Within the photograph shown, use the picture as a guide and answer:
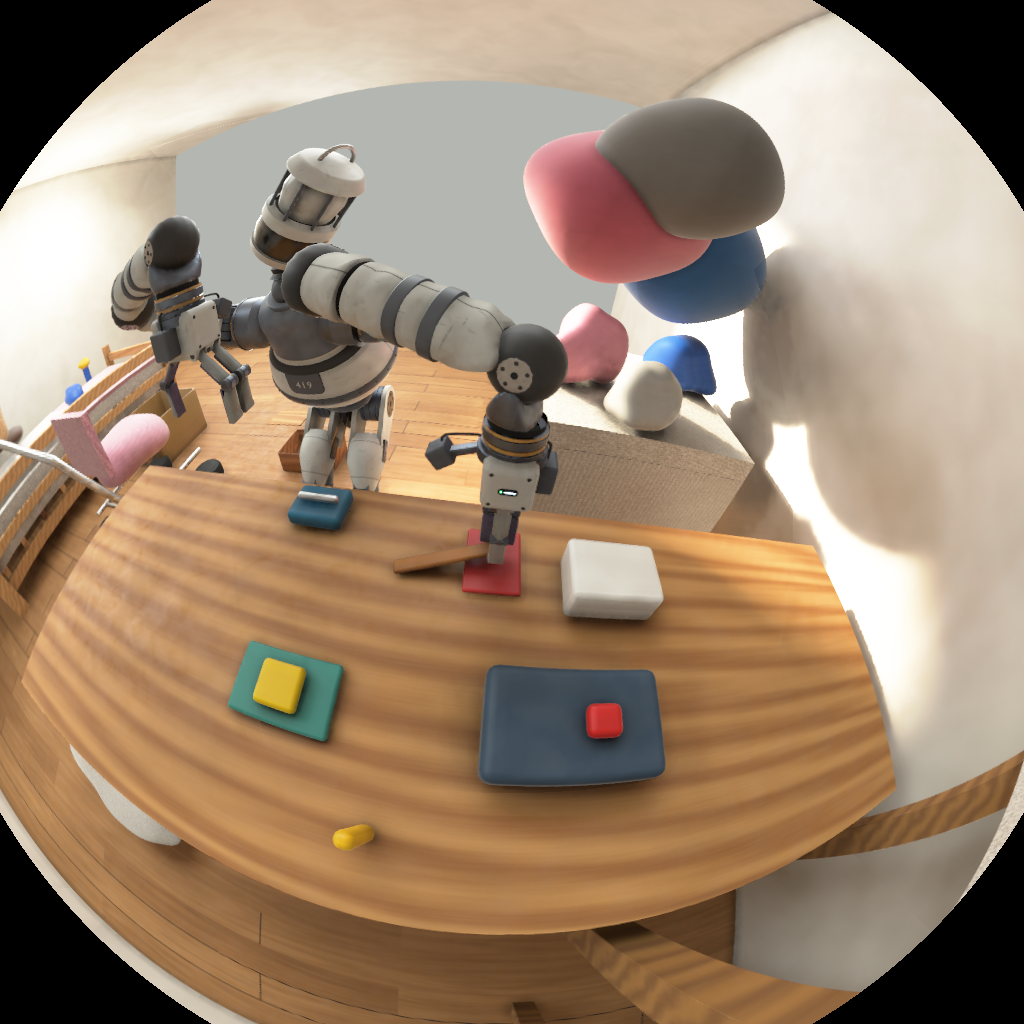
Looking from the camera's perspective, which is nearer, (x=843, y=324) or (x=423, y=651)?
(x=423, y=651)

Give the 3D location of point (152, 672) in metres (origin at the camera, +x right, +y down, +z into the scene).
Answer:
(-0.461, 0.206, 0.257)

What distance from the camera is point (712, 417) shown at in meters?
1.002

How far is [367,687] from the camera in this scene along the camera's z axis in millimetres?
331

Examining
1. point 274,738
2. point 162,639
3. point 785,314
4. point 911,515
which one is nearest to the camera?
point 274,738

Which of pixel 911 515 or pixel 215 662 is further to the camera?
pixel 911 515

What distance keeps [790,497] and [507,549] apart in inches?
36.67

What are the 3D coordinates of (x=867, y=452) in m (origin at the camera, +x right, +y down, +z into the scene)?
(0.875, -0.146, 0.561)

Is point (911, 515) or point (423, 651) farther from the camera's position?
point (911, 515)

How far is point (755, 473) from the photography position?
1.036 meters

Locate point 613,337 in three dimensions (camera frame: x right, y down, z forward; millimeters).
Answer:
(271, -466, 853)

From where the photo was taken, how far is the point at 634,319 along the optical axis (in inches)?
91.04

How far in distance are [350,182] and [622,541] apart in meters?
0.706

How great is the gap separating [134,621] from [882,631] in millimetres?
1390

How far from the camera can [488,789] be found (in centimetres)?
27.5

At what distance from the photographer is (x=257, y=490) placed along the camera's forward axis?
1.656ft

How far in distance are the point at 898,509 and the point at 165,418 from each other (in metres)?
3.102

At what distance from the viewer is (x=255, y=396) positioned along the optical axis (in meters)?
2.077

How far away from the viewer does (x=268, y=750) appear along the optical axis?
253mm

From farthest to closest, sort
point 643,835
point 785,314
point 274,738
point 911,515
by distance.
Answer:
point 785,314
point 911,515
point 274,738
point 643,835

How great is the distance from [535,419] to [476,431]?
5.726 ft

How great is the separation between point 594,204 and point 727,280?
0.566 meters

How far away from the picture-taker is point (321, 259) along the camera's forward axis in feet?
0.849
